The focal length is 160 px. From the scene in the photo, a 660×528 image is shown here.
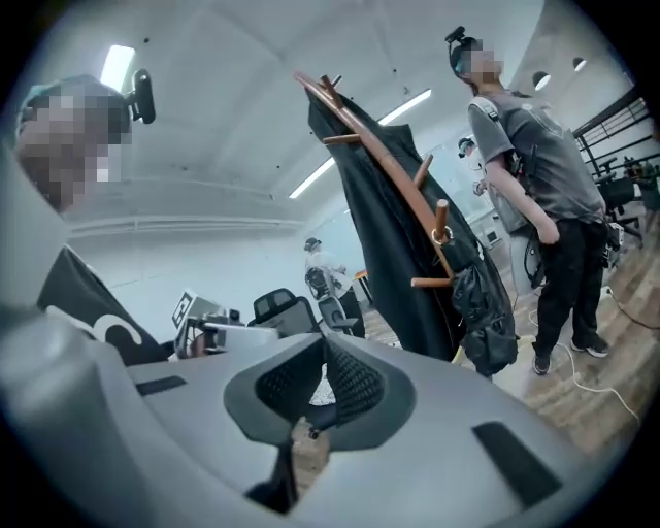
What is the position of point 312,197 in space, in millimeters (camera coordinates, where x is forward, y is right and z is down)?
(4272, -500, -1818)

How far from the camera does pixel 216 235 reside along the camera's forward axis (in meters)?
2.846

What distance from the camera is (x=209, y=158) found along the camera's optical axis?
6.884 feet

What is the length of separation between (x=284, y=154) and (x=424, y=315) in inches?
146.14

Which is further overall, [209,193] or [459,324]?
[209,193]

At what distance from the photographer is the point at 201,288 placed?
228.0 centimetres

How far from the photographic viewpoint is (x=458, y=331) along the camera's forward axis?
30.9cm

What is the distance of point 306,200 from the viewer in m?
4.377

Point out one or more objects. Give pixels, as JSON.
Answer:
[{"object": "umbrella", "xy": [486, 315]}]

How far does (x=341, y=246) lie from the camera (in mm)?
3987

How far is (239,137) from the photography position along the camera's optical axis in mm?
2076

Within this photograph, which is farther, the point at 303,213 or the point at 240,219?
the point at 303,213

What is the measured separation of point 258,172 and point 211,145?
1173mm

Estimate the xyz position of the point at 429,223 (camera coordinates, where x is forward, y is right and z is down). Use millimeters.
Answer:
(286, 205, -78)

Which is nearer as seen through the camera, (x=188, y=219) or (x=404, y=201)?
(x=404, y=201)

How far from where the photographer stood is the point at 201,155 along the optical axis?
1.952m

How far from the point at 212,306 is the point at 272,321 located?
1.010 metres

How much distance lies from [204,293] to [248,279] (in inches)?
35.76
